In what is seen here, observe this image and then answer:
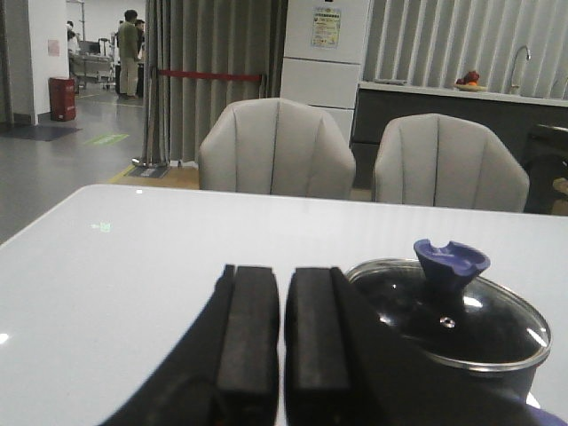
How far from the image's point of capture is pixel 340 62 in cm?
307.9

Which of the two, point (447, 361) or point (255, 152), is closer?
point (447, 361)

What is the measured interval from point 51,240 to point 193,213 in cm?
23.3

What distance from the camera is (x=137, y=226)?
69.9 cm

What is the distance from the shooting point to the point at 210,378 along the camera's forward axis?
73mm

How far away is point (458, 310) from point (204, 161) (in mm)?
1006

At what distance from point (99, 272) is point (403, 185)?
40.58 inches

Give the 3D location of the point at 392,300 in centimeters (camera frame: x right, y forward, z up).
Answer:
(9.1, 36.7, -9.0)

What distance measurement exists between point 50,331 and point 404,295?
0.342 m

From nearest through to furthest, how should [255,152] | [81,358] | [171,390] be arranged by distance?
1. [171,390]
2. [81,358]
3. [255,152]

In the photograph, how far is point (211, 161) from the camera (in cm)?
127.0

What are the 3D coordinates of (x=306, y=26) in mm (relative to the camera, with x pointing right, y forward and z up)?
(152, 3031, 1159)

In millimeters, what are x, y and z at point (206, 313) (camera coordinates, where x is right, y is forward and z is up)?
(-16, 91, -25)

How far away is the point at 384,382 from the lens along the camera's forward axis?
0.231ft

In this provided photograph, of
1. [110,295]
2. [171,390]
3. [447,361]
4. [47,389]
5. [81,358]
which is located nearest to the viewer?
[171,390]

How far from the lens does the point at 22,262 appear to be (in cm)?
55.9

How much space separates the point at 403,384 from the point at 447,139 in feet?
4.740

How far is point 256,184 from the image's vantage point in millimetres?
1388

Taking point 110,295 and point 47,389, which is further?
point 110,295

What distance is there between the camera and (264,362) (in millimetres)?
81

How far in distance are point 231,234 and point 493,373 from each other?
1.546 ft

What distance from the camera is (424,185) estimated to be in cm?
140.2

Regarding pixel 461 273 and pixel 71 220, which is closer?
pixel 461 273
